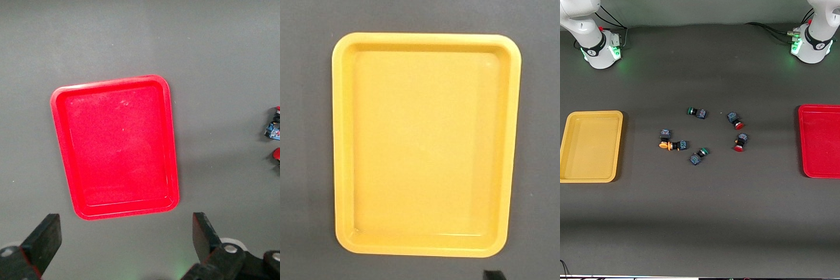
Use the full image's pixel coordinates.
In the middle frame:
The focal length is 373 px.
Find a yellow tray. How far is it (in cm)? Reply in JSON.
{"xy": [427, 142], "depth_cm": 57.1}
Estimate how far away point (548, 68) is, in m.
0.54
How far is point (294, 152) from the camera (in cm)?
58.8
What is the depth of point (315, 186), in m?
0.60
